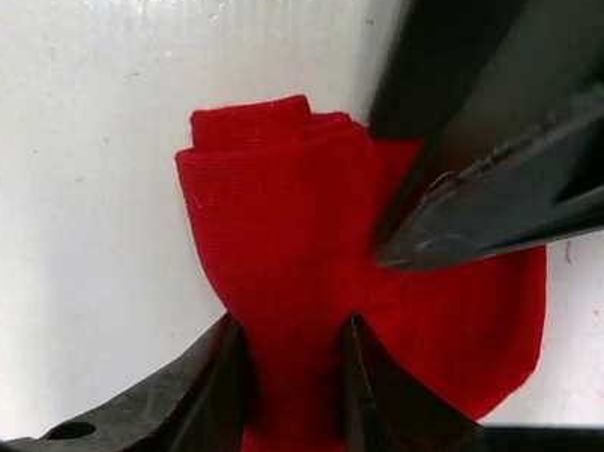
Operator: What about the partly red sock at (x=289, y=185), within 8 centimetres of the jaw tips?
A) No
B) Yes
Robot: B) Yes
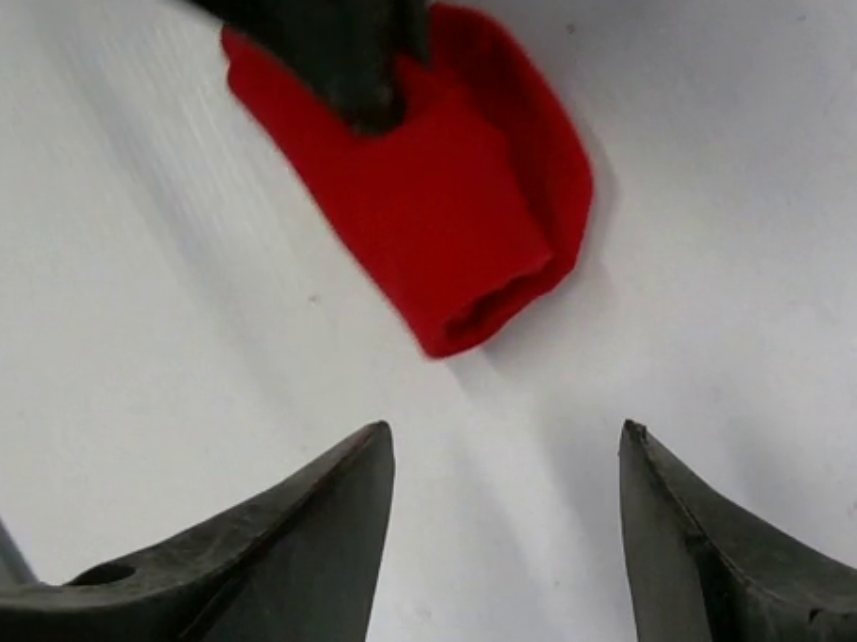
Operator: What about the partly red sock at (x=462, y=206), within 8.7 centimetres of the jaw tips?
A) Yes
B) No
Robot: A) Yes
